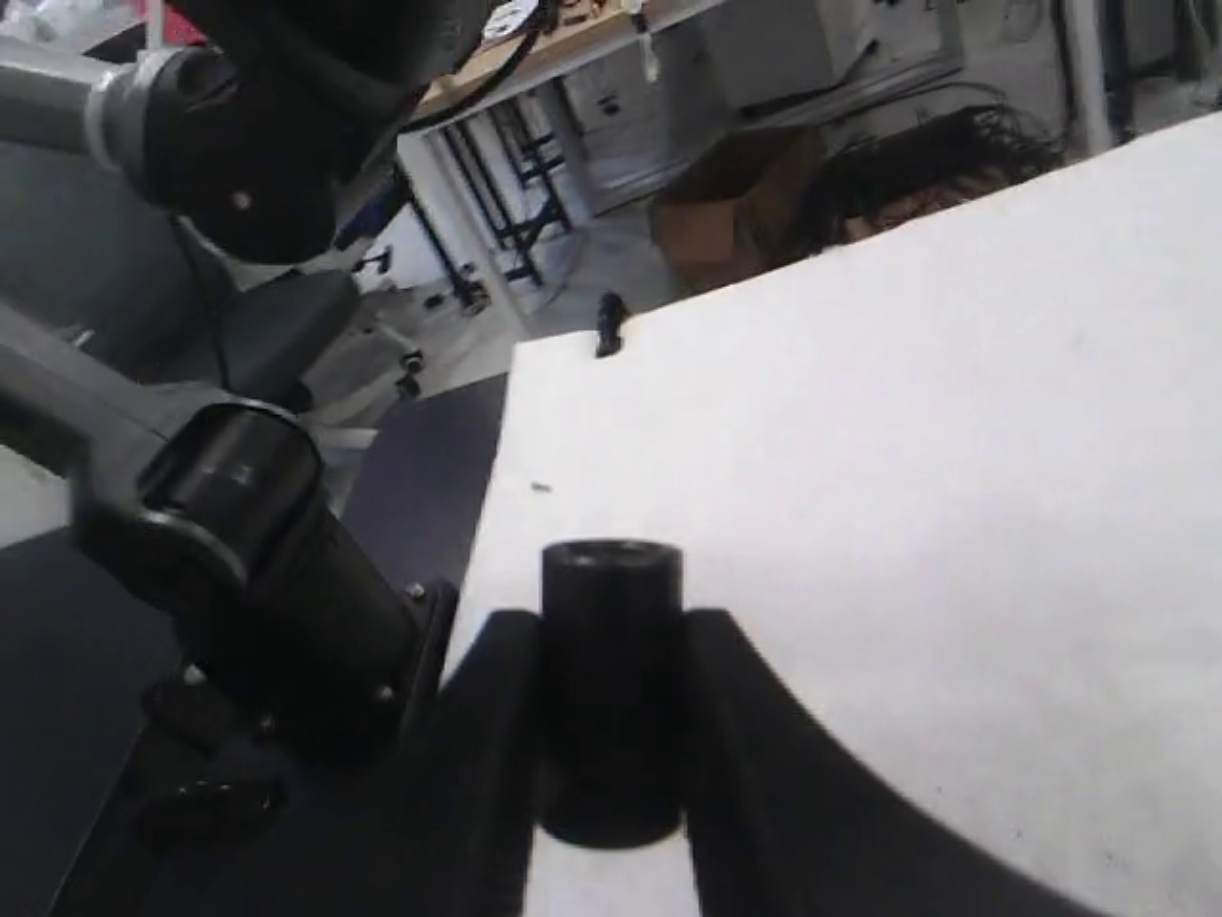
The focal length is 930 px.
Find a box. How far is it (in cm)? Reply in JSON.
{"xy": [722, 218], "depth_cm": 191.3}
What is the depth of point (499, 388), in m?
0.73
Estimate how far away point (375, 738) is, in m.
0.47
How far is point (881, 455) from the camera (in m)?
0.49
